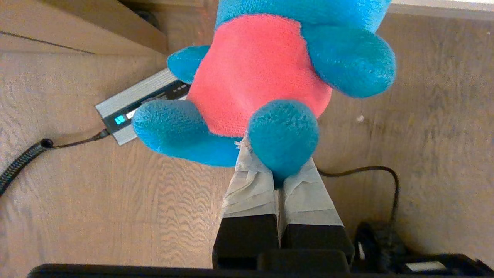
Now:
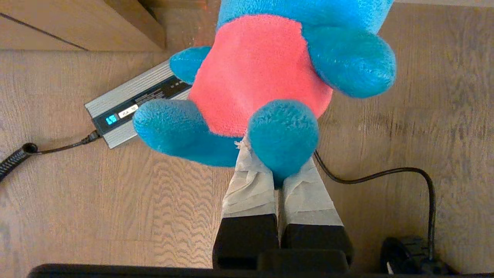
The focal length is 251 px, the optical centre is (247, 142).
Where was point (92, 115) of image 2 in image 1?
[102, 115]
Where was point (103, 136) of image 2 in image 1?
[113, 134]
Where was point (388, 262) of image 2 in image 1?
[360, 243]
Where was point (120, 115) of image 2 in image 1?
[128, 116]
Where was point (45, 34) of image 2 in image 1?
[59, 46]
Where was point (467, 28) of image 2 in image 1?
[447, 38]
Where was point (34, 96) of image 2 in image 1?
[46, 95]
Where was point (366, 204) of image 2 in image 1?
[346, 194]
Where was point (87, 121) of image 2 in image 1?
[97, 120]
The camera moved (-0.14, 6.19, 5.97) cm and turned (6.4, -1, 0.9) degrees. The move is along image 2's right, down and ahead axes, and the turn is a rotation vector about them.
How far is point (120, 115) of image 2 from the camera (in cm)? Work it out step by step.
Same point in image 1: (128, 116)
Lens distortion: small
Without the rotation = (128, 116) rotated by (-6.4, 1, -0.9) degrees = (134, 146)
Disparity in y = 146 - 115 = 31 px
Pixels from centre = 146 - 142 = 4 px
Depth = (focal length · move down - pixels from centre · move ahead) / disparity = (251 · 6.19 - 4 · 5.97) / 31 = (1553.69 - 23.88) / 31 = 1529.81 / 31 = 49.3 cm
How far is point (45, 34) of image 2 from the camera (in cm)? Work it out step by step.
Same point in image 1: (59, 46)
Lens distortion: small
Without the rotation = (59, 46) rotated by (-6.4, 1, -0.9) degrees = (71, 81)
Disparity in y = 81 - 34 = 47 px
Pixels from centre = 81 - 142 = -61 px
Depth = (focal length · move down - pixels from centre · move ahead) / disparity = (251 · 6.19 - (-61) · 5.97) / 47 = (1553.69 - (-364.17)) / 47 = 1917.86 / 47 = 40.8 cm
